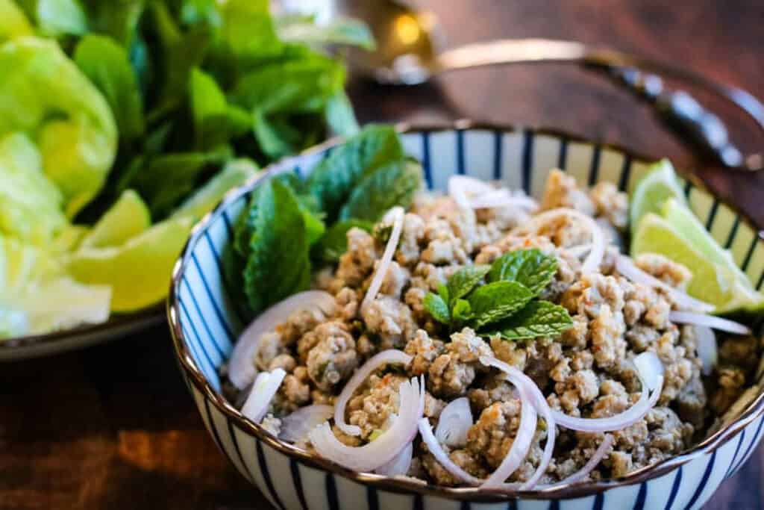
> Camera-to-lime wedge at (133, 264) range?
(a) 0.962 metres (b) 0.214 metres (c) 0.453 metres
c
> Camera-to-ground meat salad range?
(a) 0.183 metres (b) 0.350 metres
b
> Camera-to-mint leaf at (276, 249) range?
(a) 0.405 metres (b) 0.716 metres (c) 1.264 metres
a
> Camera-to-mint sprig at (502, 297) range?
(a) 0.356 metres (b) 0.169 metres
a
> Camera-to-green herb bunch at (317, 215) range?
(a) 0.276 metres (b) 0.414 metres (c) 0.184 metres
b
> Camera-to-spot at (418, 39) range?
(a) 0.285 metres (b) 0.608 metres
b
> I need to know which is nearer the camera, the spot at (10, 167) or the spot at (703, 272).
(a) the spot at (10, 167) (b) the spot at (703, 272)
b
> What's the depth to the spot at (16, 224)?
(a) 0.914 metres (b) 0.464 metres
b
